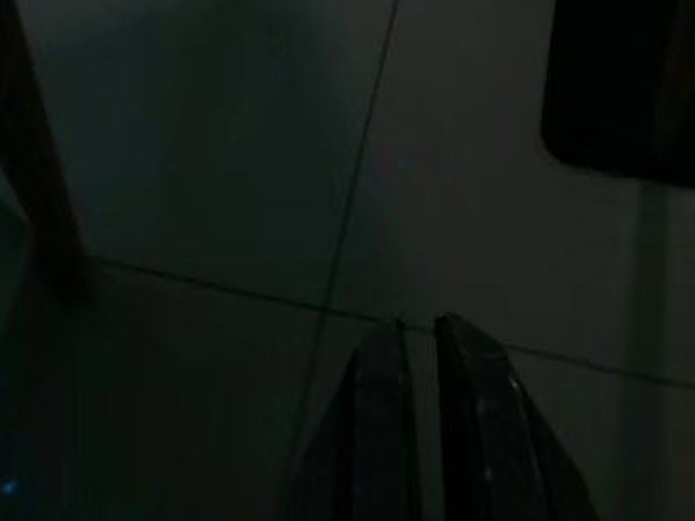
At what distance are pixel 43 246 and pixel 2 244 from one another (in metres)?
0.04

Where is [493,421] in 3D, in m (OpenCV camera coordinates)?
(0.018, 0.019, 0.081)

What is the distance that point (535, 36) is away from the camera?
0.88 meters

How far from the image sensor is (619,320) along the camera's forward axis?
752 millimetres

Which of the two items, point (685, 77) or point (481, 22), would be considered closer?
point (685, 77)

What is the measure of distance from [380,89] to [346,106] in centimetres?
5.0

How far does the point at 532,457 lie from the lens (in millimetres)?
79

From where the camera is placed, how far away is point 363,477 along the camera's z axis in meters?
0.07

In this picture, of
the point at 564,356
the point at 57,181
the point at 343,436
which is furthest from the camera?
the point at 564,356

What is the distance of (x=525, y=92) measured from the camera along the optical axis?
2.794ft

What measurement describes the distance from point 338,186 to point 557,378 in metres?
0.33

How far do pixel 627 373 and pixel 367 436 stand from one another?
729 millimetres

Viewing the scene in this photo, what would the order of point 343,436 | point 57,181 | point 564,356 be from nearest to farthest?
1. point 343,436
2. point 57,181
3. point 564,356

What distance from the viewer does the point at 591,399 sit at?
72.0 centimetres

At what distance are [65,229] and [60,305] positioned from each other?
14.5cm

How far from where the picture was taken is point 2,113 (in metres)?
0.49

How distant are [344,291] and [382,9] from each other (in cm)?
39.1

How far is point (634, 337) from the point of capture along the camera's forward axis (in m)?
0.74

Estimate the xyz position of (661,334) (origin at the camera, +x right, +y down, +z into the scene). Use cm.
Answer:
(35.3, 8.3, 74.8)

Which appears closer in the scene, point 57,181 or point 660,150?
point 57,181

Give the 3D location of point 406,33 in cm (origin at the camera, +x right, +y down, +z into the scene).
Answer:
(7.7, -29.6, 88.0)

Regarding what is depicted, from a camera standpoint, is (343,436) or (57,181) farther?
(57,181)

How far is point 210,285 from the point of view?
762mm
